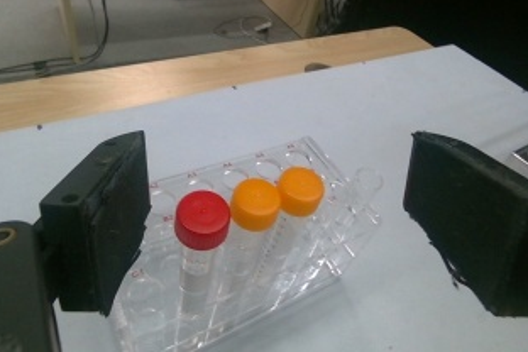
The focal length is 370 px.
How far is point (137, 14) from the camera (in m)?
1.942
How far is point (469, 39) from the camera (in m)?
1.070
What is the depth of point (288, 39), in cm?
195.7
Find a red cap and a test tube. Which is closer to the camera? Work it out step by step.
Red cap: at (202, 210), depth ≈ 13.6 cm
Test tube: at (302, 187), depth ≈ 16.1 cm
Compare the depths: 13.6 < 16.1
Answer: red cap
